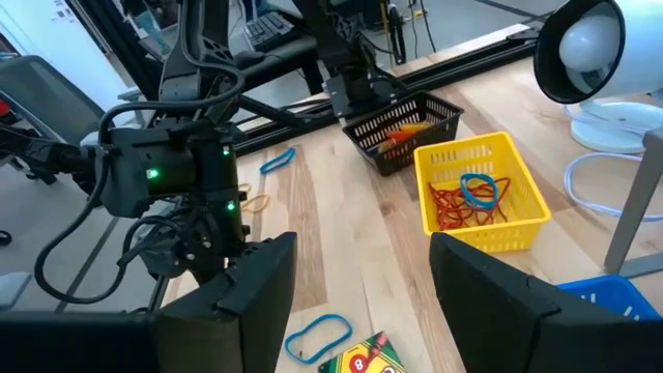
- fingertips to the blue basket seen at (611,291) along approach axis: 110 mm.
- the blue basket horizontal offset from tool tip: Right 198 mm.
- Camera frame vertical offset sign from the gripper's centerline for the blue basket: Down.
